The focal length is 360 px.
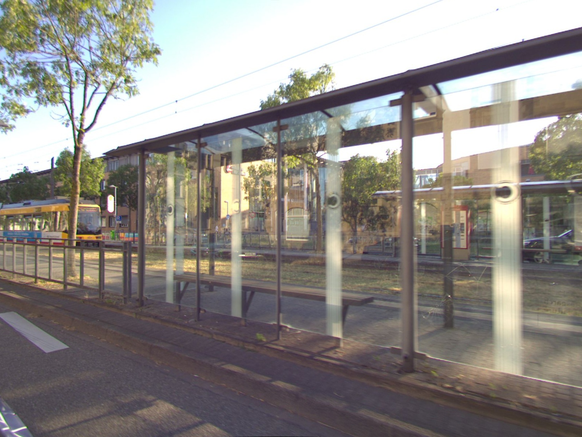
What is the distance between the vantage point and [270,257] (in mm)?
15628

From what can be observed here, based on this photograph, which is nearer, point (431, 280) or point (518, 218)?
point (518, 218)

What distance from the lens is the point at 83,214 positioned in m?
25.1

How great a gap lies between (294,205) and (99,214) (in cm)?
2365

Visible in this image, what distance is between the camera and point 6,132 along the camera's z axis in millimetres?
16700

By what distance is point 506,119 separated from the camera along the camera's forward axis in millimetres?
2683

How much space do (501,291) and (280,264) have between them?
8155mm

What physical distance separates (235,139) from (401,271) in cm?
929

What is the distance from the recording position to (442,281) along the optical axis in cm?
1017

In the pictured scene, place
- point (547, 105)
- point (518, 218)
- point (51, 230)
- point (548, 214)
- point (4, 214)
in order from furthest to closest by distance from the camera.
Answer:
point (4, 214) → point (51, 230) → point (548, 214) → point (547, 105) → point (518, 218)

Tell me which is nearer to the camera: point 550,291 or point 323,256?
point 550,291

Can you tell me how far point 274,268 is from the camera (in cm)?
1324

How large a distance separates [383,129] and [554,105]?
5.75 feet

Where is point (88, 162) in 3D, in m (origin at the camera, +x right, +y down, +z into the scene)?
(-18.86, -5.10, 33.08)

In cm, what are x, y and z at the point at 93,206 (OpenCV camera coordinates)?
(-1253, -76, 2253)

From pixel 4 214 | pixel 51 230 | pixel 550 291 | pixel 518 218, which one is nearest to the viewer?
pixel 518 218

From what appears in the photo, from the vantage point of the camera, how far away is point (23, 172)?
126 ft

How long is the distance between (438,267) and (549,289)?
3.24 metres

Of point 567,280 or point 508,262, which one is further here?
point 567,280

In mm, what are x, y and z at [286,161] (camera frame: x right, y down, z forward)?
(-55, -593, 3891)

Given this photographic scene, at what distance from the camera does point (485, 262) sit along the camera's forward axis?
1269 cm

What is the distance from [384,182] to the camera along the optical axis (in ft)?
84.5

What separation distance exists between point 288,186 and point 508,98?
207 centimetres
